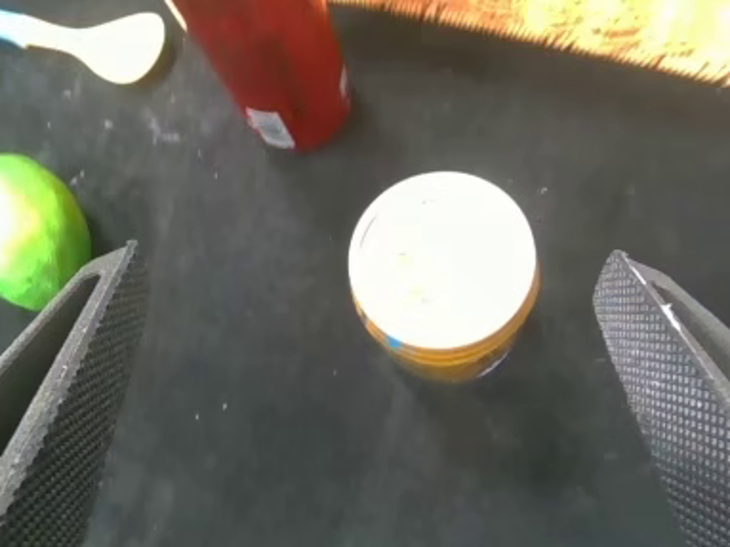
The surface at (473, 134) vs the gold can @ (445, 269): is the first one farther from the camera? yes
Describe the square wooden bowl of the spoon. The bowl of the spoon is rounded and pale, not square and wooden.
Give an estimate of the distance between the gold can @ (445, 269) and the red can @ (248, 37). (in cm) Tell me briefly. Just about 11.5 cm.
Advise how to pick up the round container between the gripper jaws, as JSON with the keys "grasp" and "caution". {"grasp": "close the jaws evenly on opposite sides of its body", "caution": "squeeze gently and keep it upright in case it is open or full"}
Depth reading at the surface at (31, 374) in cm? Tell me briefly. It's about 8.8 cm away.
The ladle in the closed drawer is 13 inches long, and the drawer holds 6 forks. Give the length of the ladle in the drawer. 13 inches
Is the red can @ (248, 37) less than 50 cm out from the lens? yes
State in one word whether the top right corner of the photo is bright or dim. Bright
